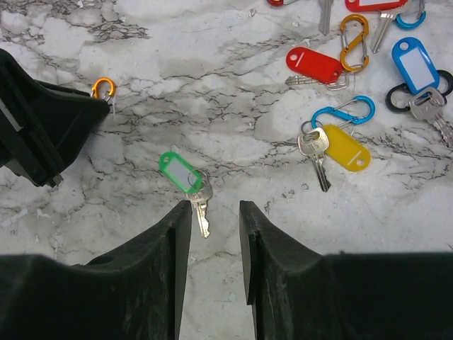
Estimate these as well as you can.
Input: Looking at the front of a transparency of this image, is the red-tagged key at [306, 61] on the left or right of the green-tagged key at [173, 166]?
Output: right
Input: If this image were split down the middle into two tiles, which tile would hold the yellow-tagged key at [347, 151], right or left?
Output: right
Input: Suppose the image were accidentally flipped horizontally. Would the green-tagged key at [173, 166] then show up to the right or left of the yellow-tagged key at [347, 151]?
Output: right
